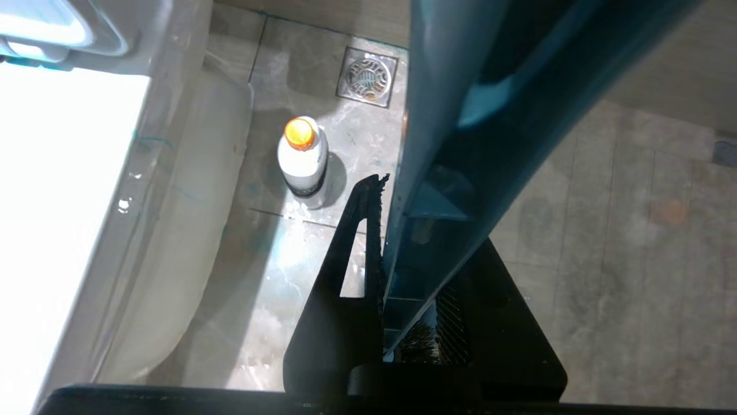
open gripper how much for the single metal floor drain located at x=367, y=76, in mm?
Somewhere near 104 millimeters.
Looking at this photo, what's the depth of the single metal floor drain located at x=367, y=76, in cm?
Estimated at 72.8 centimeters.
